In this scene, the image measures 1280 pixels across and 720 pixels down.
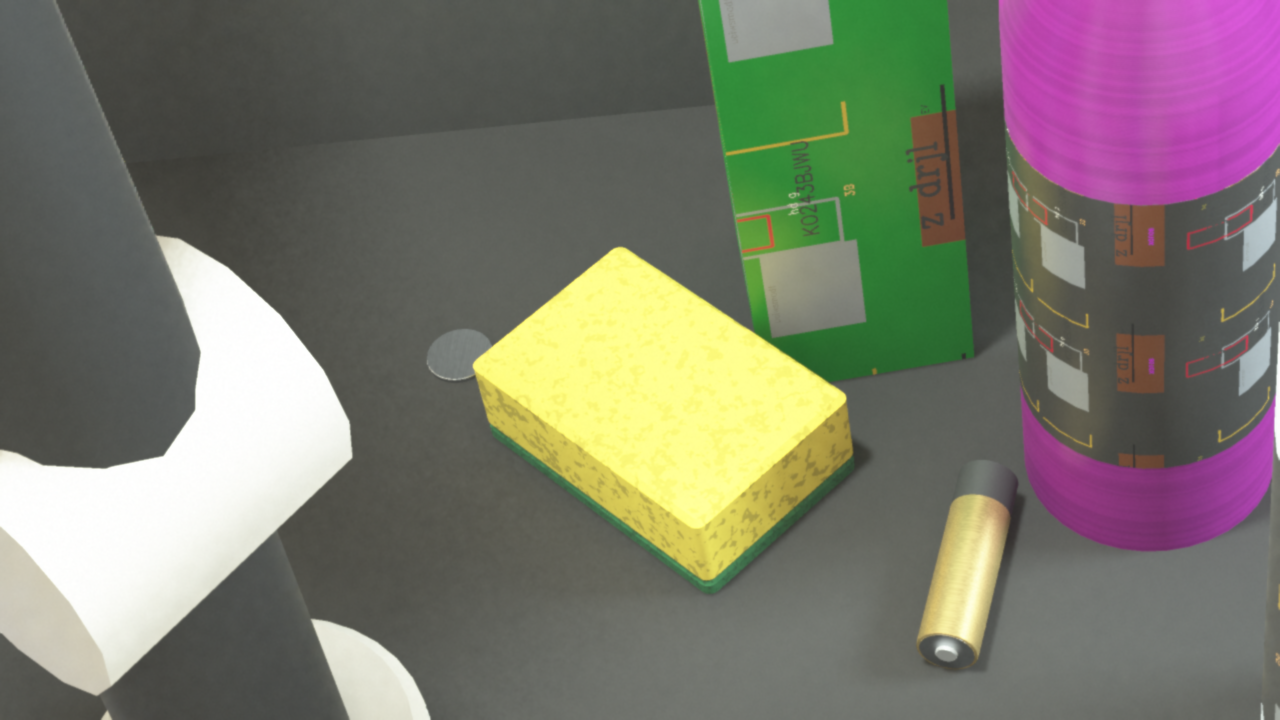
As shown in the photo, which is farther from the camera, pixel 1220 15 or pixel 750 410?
pixel 750 410

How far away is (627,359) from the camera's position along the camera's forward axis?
87.7 cm

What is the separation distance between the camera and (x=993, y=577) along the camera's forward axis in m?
0.83

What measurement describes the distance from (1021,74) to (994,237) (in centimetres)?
21.4

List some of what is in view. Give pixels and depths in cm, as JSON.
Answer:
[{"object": "coin", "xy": [457, 355], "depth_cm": 93.4}, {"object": "battery", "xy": [967, 565], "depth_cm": 83.0}]

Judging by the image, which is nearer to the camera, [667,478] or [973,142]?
[667,478]

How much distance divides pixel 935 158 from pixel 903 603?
13.3cm

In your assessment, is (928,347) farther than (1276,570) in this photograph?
Yes

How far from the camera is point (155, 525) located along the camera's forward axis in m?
0.66

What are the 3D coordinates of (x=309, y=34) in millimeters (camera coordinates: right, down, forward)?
(-114, -112, 973)

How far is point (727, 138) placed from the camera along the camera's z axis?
821 mm

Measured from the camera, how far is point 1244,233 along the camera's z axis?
753mm

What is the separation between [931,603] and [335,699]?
0.579ft

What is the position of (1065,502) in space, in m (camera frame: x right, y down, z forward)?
(0.127, 0.043, 0.848)

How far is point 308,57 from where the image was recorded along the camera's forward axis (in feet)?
3.22

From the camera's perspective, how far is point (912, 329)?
0.89m

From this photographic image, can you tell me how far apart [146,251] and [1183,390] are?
0.30 m

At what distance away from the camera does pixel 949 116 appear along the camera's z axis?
32.44 inches
